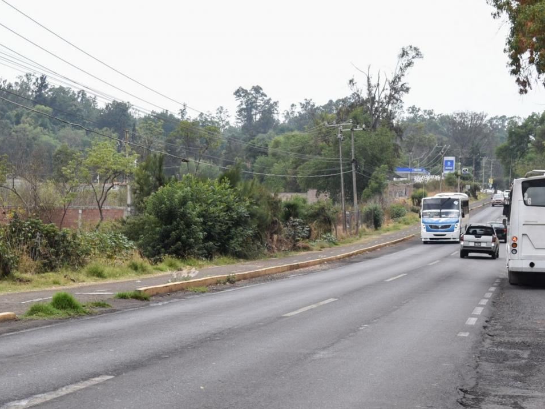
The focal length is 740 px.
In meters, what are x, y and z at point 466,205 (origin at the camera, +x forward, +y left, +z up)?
(59.88, -15.69, -0.12)

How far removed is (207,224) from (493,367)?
21690mm

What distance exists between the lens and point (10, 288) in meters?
17.6

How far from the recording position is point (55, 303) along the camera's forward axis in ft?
46.0

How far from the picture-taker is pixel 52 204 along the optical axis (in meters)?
44.6

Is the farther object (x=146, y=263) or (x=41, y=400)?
(x=146, y=263)

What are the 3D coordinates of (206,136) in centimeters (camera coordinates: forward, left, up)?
(7727, 695, 716)

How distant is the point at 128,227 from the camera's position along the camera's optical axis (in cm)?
3052

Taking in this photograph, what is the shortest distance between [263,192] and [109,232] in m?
10.1

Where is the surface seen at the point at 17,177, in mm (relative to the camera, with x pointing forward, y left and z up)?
(73353, 25471, 2655)

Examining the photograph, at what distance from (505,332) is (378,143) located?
6626cm

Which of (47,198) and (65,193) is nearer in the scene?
(47,198)

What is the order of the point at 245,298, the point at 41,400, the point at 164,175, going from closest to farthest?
the point at 41,400 < the point at 245,298 < the point at 164,175

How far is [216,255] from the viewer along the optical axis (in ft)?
101

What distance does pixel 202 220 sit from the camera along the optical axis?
2991 centimetres

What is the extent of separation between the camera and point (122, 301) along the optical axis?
16.3 m

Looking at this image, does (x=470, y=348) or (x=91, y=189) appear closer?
(x=470, y=348)

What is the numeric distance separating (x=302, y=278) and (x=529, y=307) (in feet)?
30.9

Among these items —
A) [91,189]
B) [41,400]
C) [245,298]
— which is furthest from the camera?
[91,189]

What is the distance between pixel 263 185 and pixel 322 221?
14563 mm

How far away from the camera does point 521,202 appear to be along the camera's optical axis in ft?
69.3

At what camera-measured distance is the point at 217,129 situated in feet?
244

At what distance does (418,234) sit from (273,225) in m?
28.8
